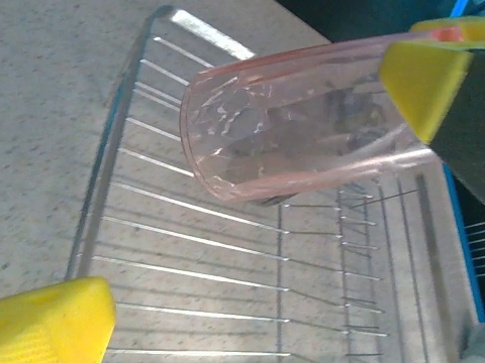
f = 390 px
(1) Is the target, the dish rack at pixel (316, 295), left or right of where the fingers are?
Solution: Right.
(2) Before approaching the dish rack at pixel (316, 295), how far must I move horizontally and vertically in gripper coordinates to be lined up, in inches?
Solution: 0.4 inches right and 11.2 inches down.
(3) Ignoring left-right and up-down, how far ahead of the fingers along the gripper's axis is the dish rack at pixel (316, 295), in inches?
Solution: 10.7 inches.
